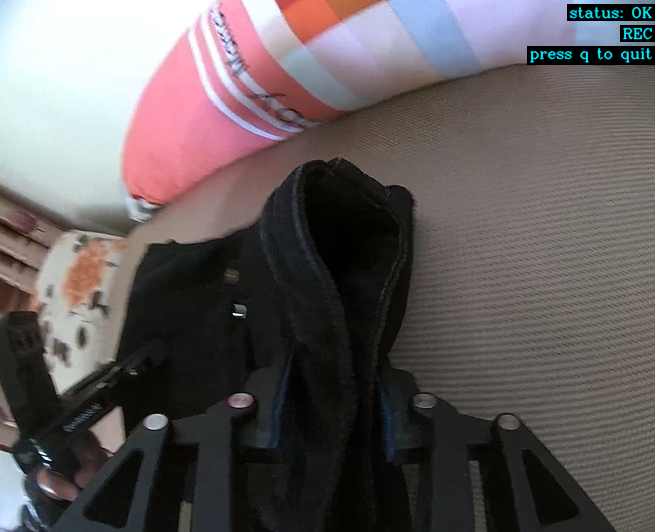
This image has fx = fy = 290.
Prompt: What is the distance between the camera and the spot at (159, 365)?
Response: 17.6 centimeters

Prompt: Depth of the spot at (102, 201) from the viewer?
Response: 60.8 centimeters

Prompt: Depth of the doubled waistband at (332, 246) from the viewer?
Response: 11.6 centimeters

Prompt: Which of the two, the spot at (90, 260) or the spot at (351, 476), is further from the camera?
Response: The spot at (90, 260)

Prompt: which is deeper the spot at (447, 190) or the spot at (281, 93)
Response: The spot at (281, 93)

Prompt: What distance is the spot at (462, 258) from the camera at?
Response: 12.7 centimeters

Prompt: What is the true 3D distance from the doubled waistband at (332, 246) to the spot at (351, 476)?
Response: 8.7 centimeters

